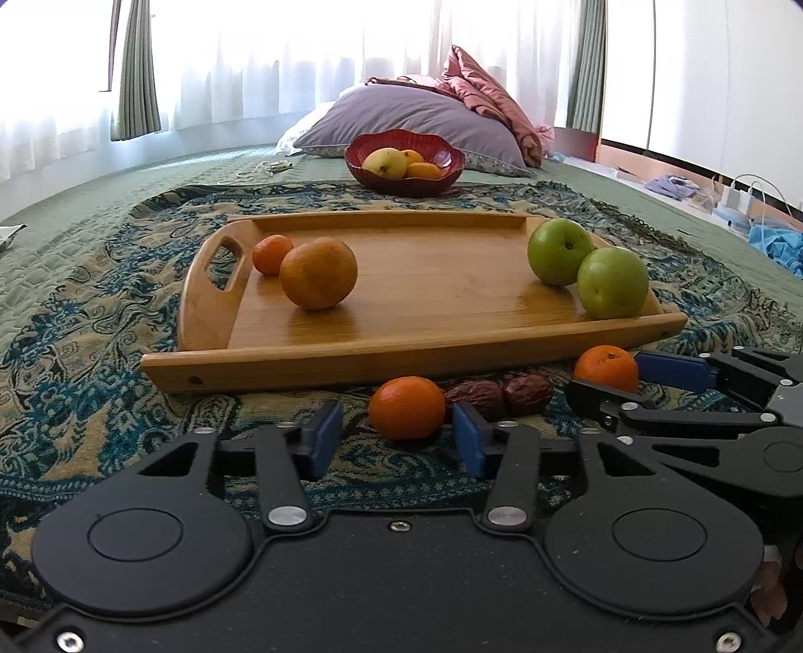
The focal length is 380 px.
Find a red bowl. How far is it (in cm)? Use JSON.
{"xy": [404, 164], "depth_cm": 60.2}
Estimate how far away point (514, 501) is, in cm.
6.4
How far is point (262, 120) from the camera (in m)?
1.477
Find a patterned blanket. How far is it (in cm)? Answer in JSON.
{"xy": [101, 382], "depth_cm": 17.1}
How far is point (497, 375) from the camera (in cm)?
20.8
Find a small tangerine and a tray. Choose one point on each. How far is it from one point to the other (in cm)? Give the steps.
Small tangerine: at (271, 254), depth ≈ 28.1 cm
Tray: at (432, 282), depth ≈ 29.6 cm
Gap across the image ≈ 12.8 cm
Depth gap = 29.6 − 28.1 = 1.5 cm
Straight-line distance = √(gap across the image² + depth gap²) = √(12.8² + 1.5²) = 12.9 cm
